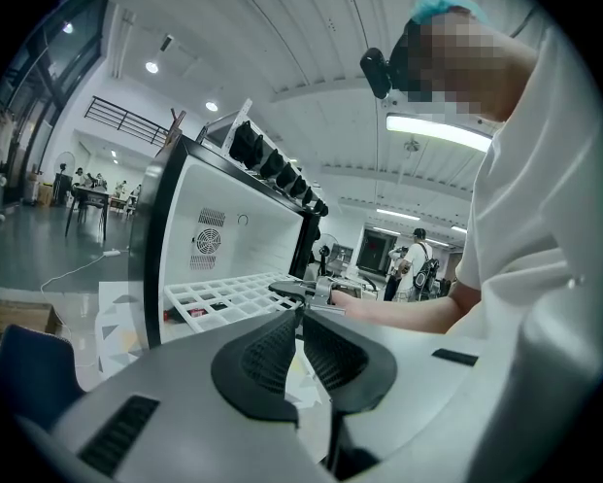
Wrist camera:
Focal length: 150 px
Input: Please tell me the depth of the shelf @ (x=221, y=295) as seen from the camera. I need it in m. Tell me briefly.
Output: Somewhere near 0.222 m.
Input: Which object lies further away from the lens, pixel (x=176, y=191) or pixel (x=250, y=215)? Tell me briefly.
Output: pixel (x=250, y=215)
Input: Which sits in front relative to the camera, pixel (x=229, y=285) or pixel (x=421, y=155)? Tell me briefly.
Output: Going with pixel (x=229, y=285).
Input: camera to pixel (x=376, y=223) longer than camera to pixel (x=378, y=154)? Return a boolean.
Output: true
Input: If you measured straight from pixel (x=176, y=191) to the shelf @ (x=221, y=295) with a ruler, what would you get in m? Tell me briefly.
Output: Best guess: 0.175 m.
